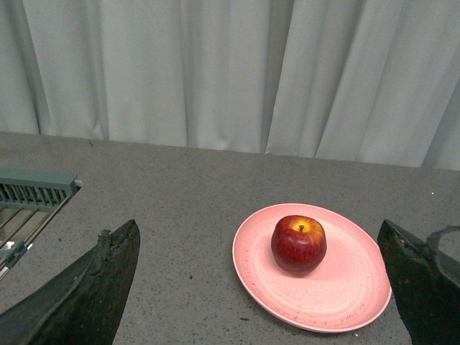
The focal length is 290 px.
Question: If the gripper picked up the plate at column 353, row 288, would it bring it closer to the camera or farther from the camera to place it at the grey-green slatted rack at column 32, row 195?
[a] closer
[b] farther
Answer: [b]

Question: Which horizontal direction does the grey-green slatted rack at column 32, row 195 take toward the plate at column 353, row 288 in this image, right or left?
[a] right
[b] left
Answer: [a]

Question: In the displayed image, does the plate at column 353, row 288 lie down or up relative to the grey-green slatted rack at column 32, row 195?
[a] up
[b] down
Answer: [b]

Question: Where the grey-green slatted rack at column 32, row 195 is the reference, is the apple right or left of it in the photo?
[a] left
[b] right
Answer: [b]

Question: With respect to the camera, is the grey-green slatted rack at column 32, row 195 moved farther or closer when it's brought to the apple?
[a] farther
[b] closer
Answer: [b]

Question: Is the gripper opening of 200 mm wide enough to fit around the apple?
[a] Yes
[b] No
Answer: [a]

